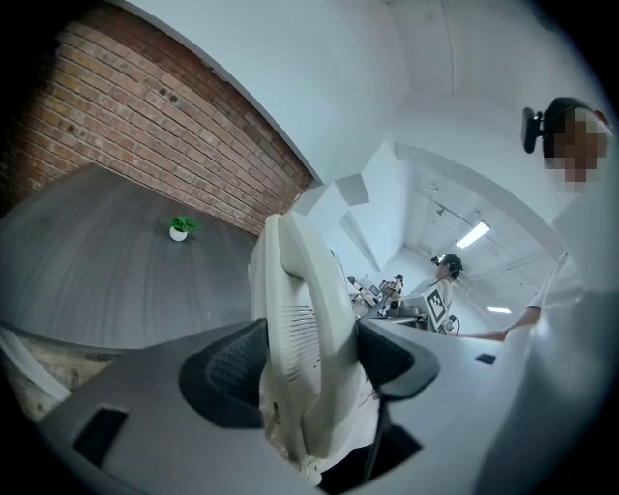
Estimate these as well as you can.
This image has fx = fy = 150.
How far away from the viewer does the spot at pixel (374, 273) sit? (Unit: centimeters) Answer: 478.2cm.
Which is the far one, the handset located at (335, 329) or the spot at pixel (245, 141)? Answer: The spot at pixel (245, 141).
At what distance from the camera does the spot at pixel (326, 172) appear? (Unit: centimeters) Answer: 105.1cm.
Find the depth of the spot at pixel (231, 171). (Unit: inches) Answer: 29.9in.
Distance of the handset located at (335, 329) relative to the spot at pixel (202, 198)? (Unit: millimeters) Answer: 987mm.
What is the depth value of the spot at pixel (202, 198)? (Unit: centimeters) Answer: 73.4cm.
